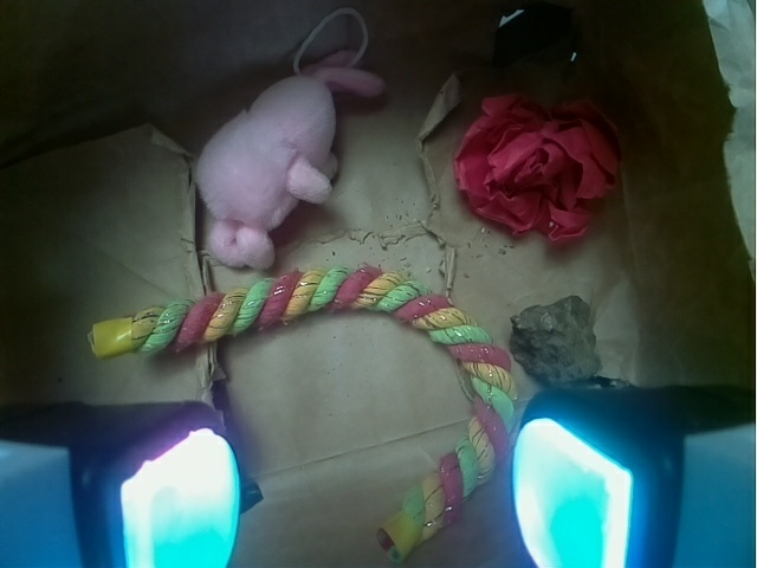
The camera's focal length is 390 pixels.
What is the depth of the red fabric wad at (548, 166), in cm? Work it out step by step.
Real span ≈ 5.8 cm
Opposite edges: (459, 147), (615, 181)
Span in pixels = √((615 − 459)² + (181 − 147)²) = 160 px
Distance = focal length × real span / span in pixels = 390 × 5.8 / 160 = 14.1 cm
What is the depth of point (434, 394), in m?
0.169
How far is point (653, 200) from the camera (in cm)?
13.8
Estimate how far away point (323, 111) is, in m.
0.149
